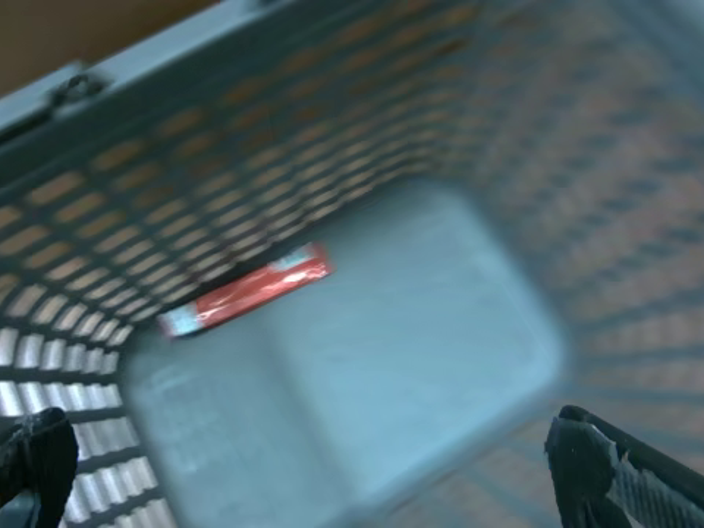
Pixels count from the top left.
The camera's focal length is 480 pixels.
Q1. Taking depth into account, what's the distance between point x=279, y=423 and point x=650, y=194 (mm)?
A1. Roughly 307 millimeters

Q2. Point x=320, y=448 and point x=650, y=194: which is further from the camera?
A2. Point x=320, y=448

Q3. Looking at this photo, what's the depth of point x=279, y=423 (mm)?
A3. Roughly 391 millimeters

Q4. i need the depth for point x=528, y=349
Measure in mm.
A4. Roughly 412 millimeters

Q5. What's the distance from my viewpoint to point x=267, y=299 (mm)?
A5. Roughly 417 millimeters

